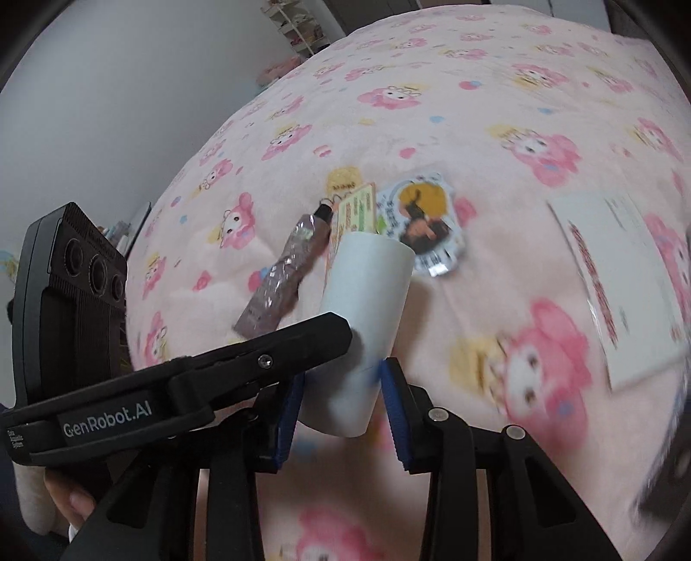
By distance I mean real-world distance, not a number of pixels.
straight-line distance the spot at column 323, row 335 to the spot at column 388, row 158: 20.6 cm
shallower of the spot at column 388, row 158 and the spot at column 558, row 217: the spot at column 558, row 217
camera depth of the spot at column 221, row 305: 25.2 cm
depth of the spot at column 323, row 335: 9.7 cm
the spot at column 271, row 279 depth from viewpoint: 23.2 cm
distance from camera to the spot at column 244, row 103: 154.6 cm
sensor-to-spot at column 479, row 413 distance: 12.0 cm
